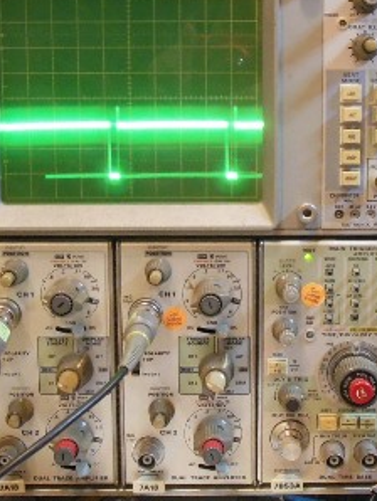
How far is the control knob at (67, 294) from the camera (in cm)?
26.4
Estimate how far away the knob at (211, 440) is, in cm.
26.6
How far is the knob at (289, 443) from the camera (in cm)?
26.9
